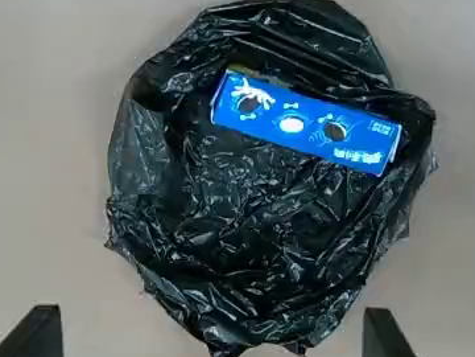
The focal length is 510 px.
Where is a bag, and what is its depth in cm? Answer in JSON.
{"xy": [255, 233], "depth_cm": 57.7}
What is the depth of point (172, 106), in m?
0.498
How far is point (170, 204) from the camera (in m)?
0.567
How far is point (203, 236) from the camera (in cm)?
57.9
